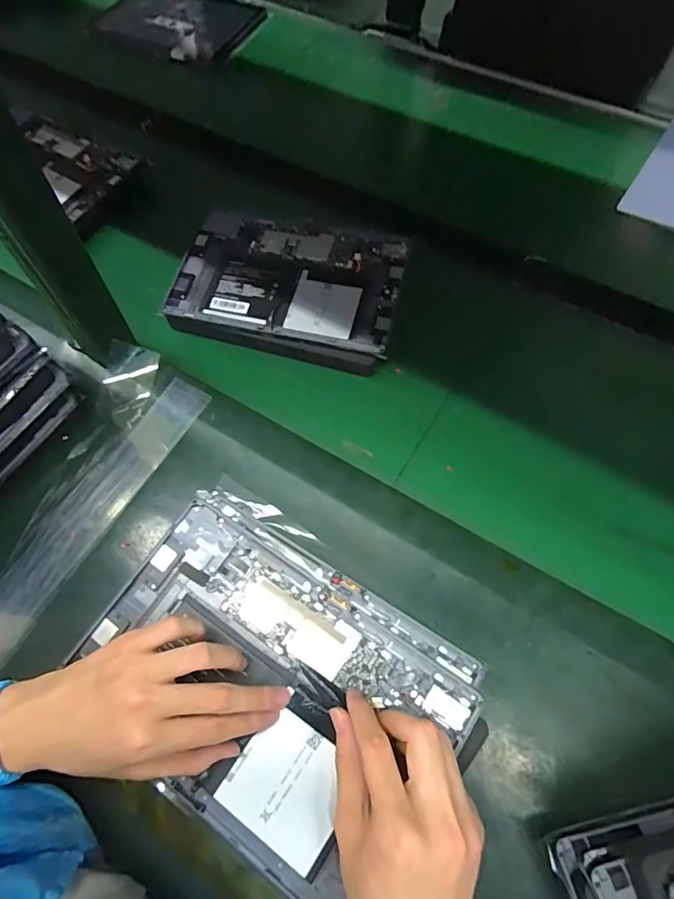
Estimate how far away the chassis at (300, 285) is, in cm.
53.2
